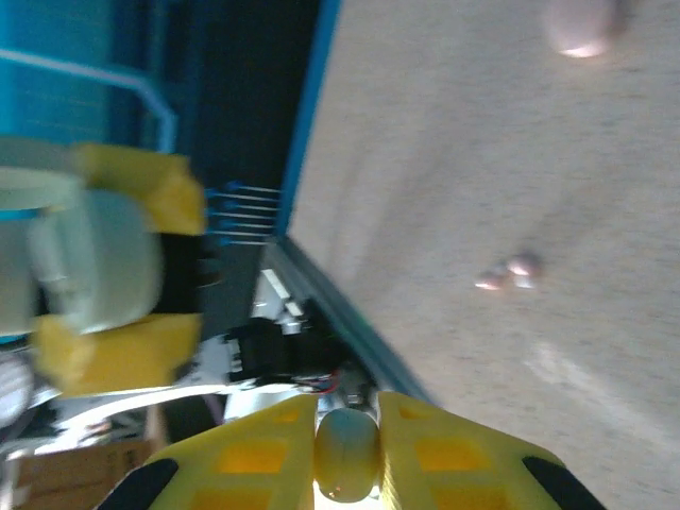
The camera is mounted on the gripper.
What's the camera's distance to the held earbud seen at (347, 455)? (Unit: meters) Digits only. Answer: 0.080
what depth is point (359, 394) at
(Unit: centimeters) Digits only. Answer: 51.4
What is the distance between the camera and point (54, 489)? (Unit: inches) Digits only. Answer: 66.4
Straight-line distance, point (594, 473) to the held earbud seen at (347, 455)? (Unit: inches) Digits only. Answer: 11.5
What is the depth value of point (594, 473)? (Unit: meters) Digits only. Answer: 0.286
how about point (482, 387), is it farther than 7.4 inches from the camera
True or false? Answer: True.
